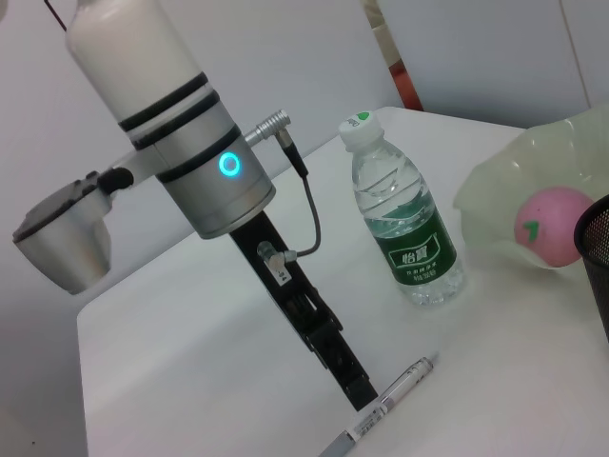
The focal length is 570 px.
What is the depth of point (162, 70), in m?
0.29
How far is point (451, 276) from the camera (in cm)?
50.0
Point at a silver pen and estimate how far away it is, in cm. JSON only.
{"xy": [379, 408], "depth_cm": 43.2}
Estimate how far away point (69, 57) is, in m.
0.79
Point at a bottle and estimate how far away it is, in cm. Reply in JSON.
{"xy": [394, 199], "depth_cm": 46.2}
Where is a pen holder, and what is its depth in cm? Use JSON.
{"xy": [593, 226], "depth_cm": 35.8}
